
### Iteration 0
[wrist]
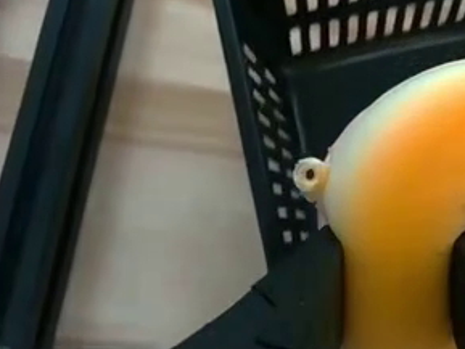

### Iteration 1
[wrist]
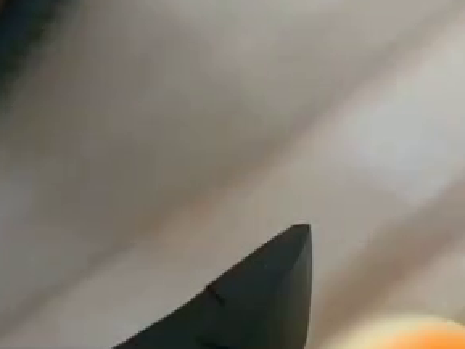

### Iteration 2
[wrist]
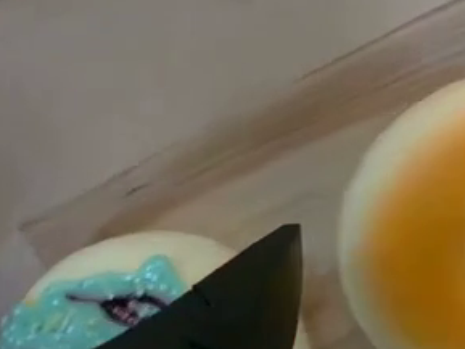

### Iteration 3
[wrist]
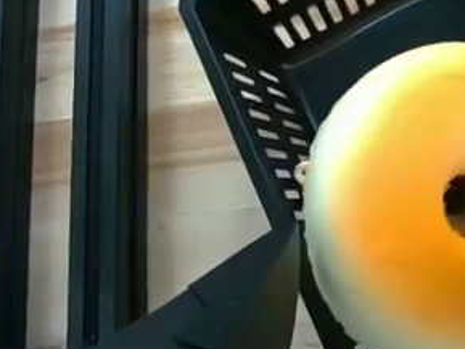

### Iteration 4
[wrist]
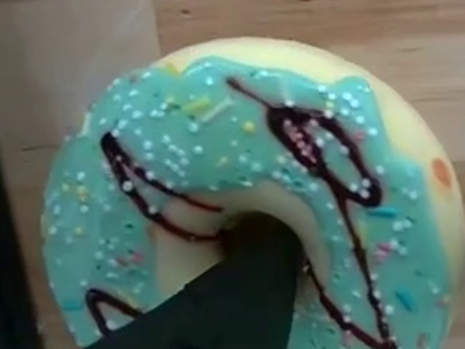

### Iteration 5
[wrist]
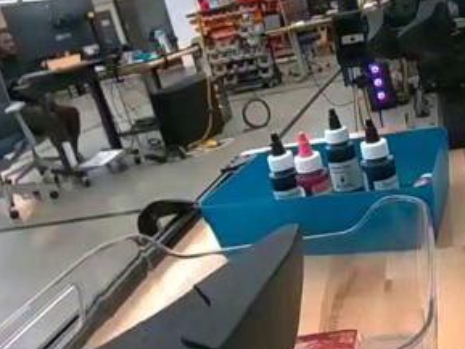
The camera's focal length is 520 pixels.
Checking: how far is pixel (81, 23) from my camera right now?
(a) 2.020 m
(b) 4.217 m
(b)
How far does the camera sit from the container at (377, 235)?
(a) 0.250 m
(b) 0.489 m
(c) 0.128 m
(b)
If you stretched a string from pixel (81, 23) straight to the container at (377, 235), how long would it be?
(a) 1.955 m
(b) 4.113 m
(b)
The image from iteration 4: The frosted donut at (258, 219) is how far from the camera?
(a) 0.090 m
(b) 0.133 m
(a)
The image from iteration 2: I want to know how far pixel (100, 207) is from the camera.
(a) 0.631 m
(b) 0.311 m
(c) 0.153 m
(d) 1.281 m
(c)
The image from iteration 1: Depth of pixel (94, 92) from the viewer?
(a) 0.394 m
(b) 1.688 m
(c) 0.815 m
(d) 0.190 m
(d)
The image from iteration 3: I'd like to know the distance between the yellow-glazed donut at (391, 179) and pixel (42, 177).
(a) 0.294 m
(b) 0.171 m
(b)
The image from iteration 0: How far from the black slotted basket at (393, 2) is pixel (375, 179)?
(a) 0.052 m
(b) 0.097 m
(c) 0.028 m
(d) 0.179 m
(b)
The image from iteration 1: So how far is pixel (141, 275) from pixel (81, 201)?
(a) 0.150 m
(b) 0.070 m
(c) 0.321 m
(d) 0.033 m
(d)
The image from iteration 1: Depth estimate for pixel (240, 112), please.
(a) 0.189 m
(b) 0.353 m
(a)
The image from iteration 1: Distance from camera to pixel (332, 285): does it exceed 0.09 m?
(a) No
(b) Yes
(b)
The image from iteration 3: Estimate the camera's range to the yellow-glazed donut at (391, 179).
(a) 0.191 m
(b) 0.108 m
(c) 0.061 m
(b)
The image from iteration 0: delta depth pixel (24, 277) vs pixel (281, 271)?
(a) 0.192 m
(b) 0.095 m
(b)
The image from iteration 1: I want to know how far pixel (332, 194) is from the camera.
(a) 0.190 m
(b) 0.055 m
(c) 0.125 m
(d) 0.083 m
(a)
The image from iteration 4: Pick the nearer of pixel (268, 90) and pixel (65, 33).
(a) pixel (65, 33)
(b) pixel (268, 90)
(b)
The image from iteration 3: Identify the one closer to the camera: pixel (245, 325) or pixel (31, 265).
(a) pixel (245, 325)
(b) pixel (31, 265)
(a)
